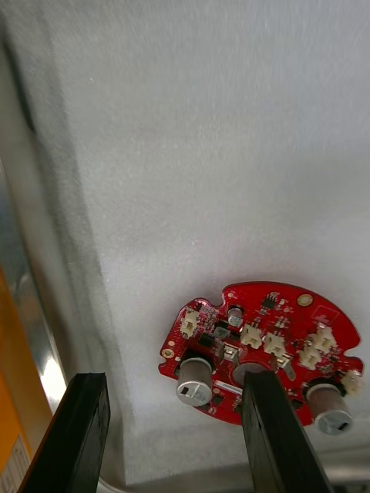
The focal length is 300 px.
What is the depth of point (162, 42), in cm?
11.2
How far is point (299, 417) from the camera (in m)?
0.158
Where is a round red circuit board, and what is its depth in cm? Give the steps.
Position in the image: (296, 316)
Edges: (161, 352), (344, 354)
Size in pixels = sqrt((344 - 161)^2 + (354 - 352)^2) = 183 px
Real size ≈ 8.6 cm
Depth = focal length * real size / size in pixels = 300 * 8.6 / 183 = 14.1 cm
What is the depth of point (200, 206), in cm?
13.1
